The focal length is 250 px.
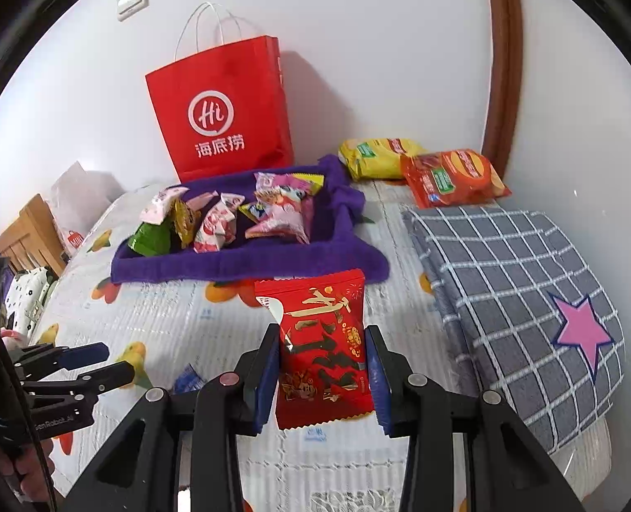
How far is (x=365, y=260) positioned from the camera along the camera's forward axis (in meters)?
0.270

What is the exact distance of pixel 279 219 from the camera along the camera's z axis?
26.7 centimetres

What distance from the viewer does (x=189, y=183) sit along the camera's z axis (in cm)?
42.8

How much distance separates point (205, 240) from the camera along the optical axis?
0.310m

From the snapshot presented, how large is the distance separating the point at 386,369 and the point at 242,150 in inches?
16.89

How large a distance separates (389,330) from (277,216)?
16.5 centimetres

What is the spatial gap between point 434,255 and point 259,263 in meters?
0.191

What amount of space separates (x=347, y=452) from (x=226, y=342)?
0.507ft

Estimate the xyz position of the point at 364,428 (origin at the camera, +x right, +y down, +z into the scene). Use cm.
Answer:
(3.8, 13.6, 16.4)

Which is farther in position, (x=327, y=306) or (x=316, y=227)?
(x=316, y=227)

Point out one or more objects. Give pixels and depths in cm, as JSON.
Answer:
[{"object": "red snack packet", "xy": [323, 349], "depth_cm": 10.6}, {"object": "purple towel-lined tray", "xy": [244, 267], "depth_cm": 27.8}]

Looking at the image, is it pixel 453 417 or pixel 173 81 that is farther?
pixel 173 81

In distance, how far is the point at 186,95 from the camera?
0.326m

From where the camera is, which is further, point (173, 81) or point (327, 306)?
point (173, 81)

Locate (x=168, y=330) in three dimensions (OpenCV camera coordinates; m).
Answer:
(-0.168, 0.082, 0.246)

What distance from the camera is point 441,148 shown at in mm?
512

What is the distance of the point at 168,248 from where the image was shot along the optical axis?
32.0cm

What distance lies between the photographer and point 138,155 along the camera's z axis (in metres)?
0.506
